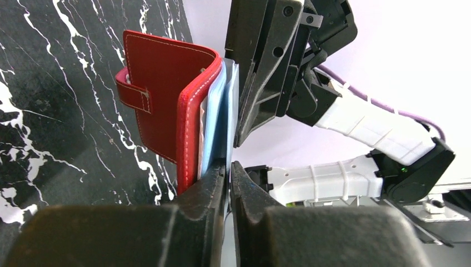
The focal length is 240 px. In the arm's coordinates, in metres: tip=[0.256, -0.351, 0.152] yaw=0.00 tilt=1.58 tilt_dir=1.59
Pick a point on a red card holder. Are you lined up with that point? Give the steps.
Red card holder: at (167, 77)
Going straight down, the gripper lands at: (39, 187)
Gap right in the image ≈ -0.038 m, after correcting for the viewing angle (in raw pixels, the point is right of the landing spot)
Gap up in the image ≈ 0.049 m
Image right, in the arm's axes = (cos(yaw), sin(yaw)) = (cos(0.00), sin(0.00)) = (1.000, 0.000)
Image up, in the arm's axes = (-sin(yaw), cos(yaw)) = (0.000, 1.000)
Move = gap right × image right + gap up × image up = -0.038 × (1.000, 0.000) + 0.049 × (0.000, 1.000) = (-0.038, 0.049) m
New position = tip + move = (0.256, -0.351) + (-0.038, 0.049) = (0.218, -0.302) m
Distance to move = √((-0.038)² + 0.049²) = 0.062 m
Lined up (within 0.02 m)? 0.062 ≥ 0.02, so no
